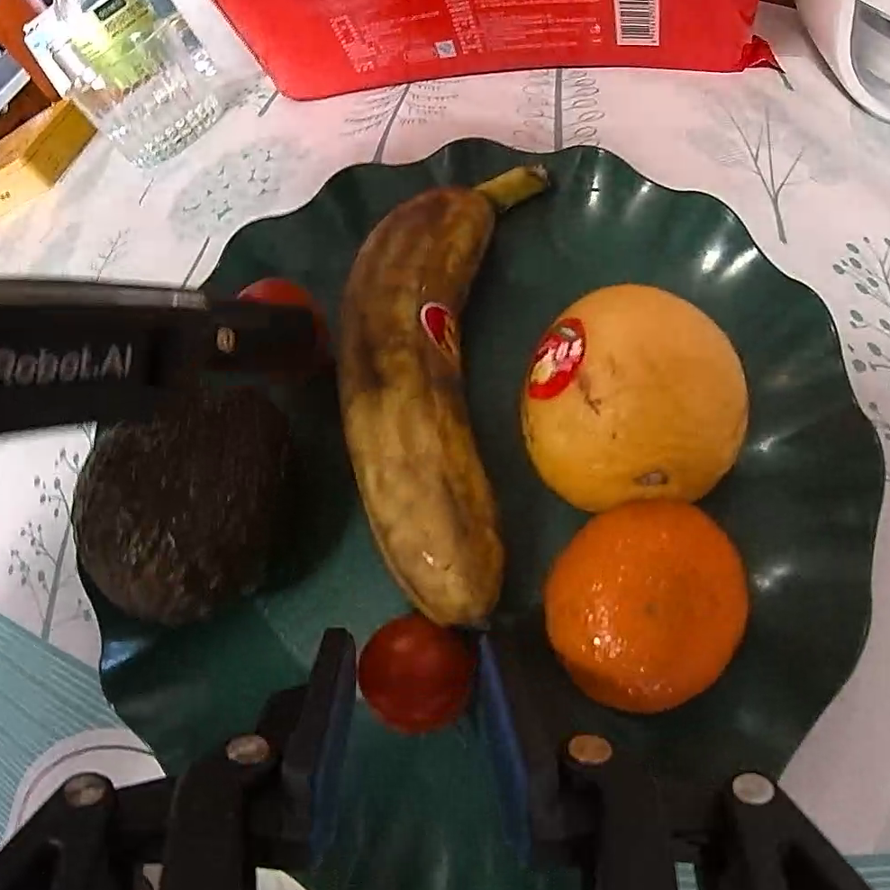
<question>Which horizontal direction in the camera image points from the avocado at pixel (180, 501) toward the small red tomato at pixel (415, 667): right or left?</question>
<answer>Right</answer>
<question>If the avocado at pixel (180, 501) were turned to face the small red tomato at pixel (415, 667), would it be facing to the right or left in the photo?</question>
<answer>Right</answer>
